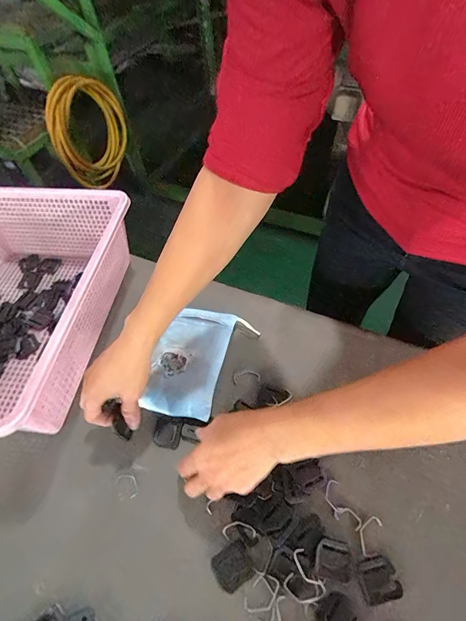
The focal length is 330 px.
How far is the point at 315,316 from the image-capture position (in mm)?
516

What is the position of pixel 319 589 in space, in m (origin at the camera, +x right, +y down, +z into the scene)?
(0.085, 0.276, 0.327)

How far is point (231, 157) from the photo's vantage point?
31.0cm

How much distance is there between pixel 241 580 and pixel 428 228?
1.386 feet

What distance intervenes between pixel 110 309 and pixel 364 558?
18.31 inches

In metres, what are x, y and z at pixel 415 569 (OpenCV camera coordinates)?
(0.184, 0.261, 0.333)

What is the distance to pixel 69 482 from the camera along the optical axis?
0.40 metres

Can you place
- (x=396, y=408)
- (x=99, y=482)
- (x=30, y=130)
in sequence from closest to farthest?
(x=396, y=408) < (x=99, y=482) < (x=30, y=130)

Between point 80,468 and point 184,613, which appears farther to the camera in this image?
point 80,468

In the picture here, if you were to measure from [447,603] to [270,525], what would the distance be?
178 millimetres

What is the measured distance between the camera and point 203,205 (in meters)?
0.33

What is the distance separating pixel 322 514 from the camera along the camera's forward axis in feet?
1.19

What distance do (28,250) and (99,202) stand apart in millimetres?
199

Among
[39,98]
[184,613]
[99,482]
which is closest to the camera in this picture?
[184,613]

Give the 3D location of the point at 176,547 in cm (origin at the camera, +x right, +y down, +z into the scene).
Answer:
(-6.1, 25.7, 35.8)

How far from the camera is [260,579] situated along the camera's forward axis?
1.099 feet

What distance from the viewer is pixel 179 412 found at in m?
0.42

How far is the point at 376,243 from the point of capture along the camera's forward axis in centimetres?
47.9

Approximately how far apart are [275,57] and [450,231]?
254 millimetres

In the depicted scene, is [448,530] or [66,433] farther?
[66,433]

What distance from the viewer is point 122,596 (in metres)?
0.34

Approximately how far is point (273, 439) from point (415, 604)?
0.22 metres
